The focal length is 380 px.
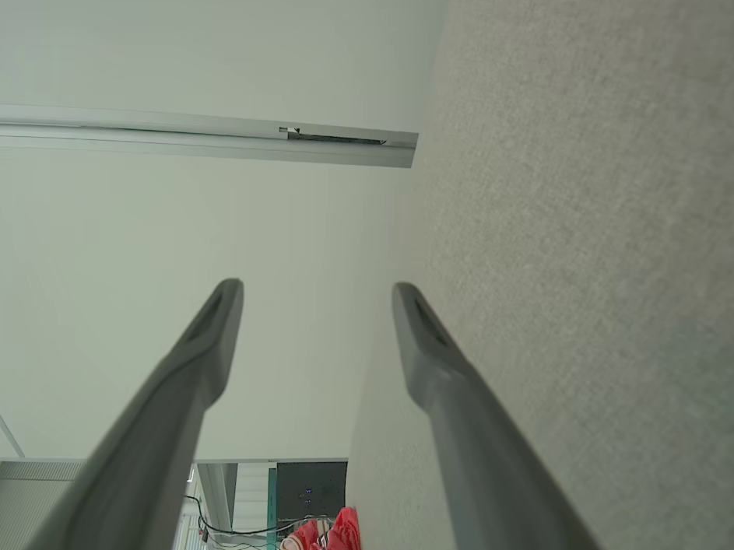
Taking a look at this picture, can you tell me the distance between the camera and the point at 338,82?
61.5 centimetres

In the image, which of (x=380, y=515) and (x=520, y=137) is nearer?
(x=520, y=137)

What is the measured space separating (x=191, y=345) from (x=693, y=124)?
0.159 metres

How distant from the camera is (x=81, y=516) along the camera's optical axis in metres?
0.047

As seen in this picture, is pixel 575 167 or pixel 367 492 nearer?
pixel 575 167

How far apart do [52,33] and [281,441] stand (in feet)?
3.752

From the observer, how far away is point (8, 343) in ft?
2.650

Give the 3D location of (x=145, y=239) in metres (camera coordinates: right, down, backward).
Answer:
(-0.444, -0.073, -0.717)

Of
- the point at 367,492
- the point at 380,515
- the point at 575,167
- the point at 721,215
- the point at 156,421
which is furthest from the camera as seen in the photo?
the point at 367,492

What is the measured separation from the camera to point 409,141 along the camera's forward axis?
0.697m

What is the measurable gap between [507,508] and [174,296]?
87.5 cm

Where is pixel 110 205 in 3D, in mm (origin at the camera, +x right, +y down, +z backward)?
(-485, -132, -666)

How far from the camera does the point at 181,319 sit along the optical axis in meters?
0.847

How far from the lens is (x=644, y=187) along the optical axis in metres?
0.140

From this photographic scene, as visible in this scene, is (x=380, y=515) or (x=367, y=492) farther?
(x=367, y=492)

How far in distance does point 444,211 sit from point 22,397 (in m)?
1.230

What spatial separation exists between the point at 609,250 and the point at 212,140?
64.4 centimetres

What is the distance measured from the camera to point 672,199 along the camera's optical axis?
0.131m

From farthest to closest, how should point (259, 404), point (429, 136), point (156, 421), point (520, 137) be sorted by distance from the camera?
1. point (259, 404)
2. point (429, 136)
3. point (520, 137)
4. point (156, 421)

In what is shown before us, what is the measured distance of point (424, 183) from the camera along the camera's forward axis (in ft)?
1.143

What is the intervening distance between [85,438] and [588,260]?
4.510 ft

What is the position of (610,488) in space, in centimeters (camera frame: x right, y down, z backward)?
(9.2, 8.0, -15.1)

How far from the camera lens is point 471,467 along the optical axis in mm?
65
